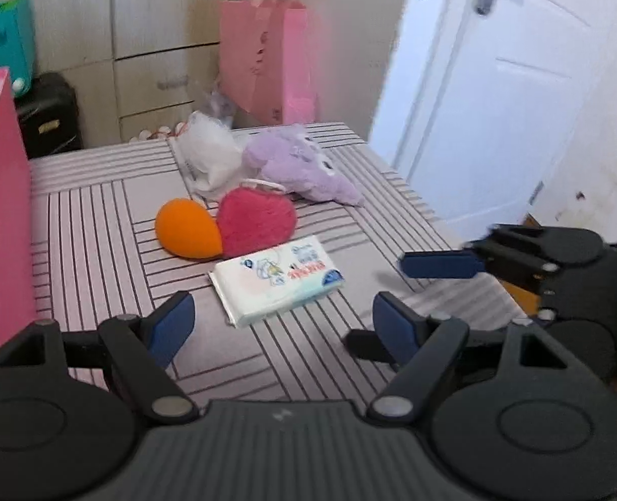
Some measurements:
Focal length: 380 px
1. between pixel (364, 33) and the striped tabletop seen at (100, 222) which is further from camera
Pixel (364, 33)
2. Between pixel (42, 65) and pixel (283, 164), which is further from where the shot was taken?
Pixel (42, 65)
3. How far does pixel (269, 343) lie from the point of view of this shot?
23.5 centimetres
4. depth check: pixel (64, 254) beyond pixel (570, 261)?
Yes
